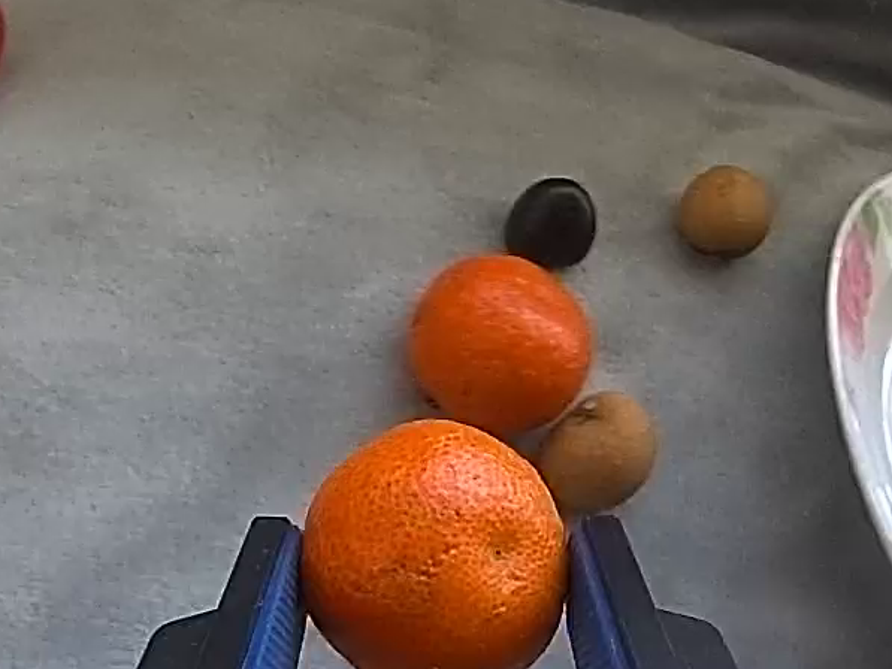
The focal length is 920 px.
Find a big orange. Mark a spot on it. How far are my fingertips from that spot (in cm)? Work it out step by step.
Where the fingertips would meet: pixel (435, 542), depth ≈ 13.1 cm
Big orange: pixel (434, 536), depth ≈ 10.3 cm
Forward = object depth - fingertip depth = 10.3 - 13.1 = -2.8 cm
Right of the fingertips ≈ 0.0 cm
Down from the fingertips ≈ -0.8 cm
Distance = √(forward² + right² + down²) = √((-2.8)² + 0.0² + (-0.8)²) = 2.9 cm
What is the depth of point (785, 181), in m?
0.281
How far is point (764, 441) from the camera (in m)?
0.233
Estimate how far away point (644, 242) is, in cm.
25.3
